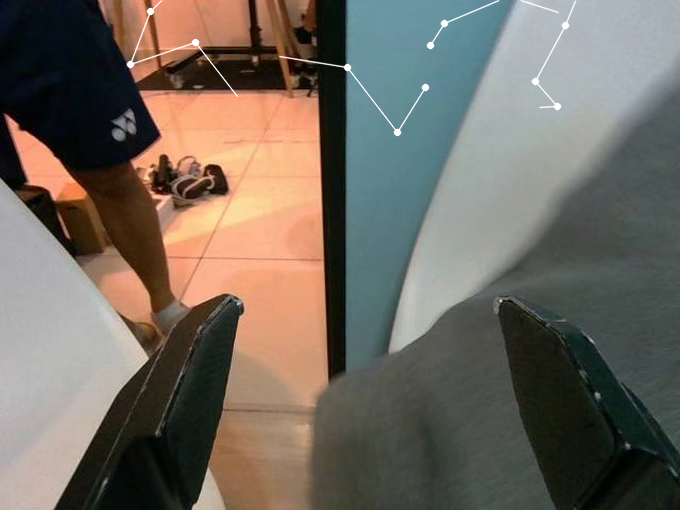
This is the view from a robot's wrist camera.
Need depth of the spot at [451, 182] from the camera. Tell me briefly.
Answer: The spot at [451, 182] is at a depth of 44.1 centimeters.
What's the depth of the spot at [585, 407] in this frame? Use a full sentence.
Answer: The photo places the spot at [585, 407] at a depth of 7.4 centimeters.
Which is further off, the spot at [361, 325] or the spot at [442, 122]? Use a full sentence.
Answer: Given the spot at [361, 325] and the spot at [442, 122], the farther one from the lens is the spot at [361, 325].
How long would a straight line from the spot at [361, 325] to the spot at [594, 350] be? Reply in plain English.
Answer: Straight-line distance, the spot at [361, 325] to the spot at [594, 350]: 62.6 centimeters.
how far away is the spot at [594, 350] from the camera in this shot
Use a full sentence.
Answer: Judging by eye, the spot at [594, 350] is 8.1 centimeters from the camera.
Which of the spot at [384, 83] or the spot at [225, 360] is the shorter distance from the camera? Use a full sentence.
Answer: In this photo, of the spot at [384, 83] and the spot at [225, 360], the one closer to the camera is the spot at [225, 360].
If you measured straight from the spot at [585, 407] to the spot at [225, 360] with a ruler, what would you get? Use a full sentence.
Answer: From the spot at [585, 407] to the spot at [225, 360] it is 7.3 centimeters.
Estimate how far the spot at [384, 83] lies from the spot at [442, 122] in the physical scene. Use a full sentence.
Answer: The spot at [384, 83] lies at a distance from the spot at [442, 122] of about 7.9 centimeters.
